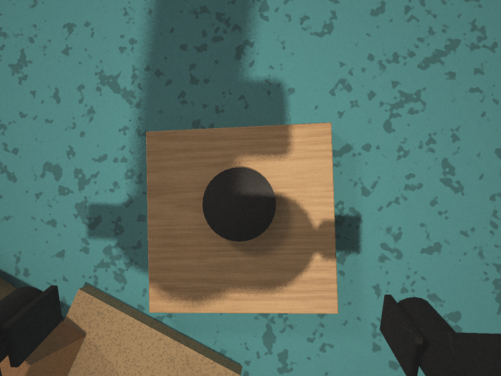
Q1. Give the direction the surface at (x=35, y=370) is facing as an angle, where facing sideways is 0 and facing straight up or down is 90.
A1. 8°

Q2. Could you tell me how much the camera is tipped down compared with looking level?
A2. 85°

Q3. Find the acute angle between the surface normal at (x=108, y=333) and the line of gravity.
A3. 0°

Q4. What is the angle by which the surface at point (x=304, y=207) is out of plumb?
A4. 90°

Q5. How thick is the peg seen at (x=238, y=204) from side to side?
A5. 4.0cm

